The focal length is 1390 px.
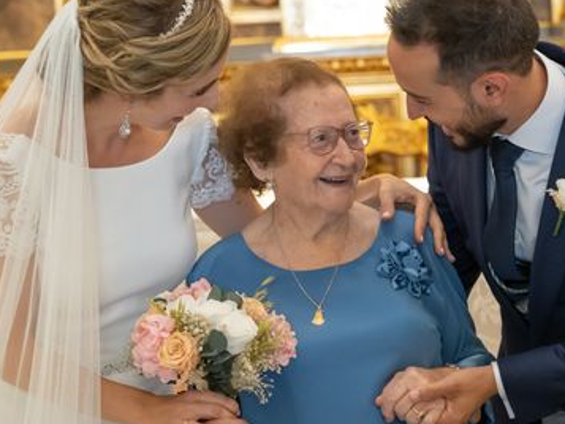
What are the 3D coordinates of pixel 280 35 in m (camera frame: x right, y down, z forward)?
(-0.01, -0.92, 7.19)

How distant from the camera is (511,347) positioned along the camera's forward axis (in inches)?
124

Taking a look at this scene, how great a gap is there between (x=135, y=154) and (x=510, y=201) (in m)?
0.85

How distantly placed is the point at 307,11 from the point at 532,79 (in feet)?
12.1

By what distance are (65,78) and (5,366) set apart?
1.99 ft

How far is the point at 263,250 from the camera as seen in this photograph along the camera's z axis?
2846mm

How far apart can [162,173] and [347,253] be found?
1.80 ft

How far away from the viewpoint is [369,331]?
2.74 meters

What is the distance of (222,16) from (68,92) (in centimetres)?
36

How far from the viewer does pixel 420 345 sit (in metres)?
2.79

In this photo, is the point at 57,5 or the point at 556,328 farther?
the point at 57,5

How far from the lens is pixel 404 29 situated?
2.82 meters

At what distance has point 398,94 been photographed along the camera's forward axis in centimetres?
658

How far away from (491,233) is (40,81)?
1.01 metres

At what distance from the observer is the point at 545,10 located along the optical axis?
7571 mm

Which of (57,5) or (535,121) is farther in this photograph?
(57,5)

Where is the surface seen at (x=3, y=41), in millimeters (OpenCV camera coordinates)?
(-1526, -932, 7615)

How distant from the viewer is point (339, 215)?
288 cm

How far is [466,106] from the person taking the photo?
2.82 meters

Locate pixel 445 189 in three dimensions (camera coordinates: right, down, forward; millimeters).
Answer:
(377, -53, 3209)
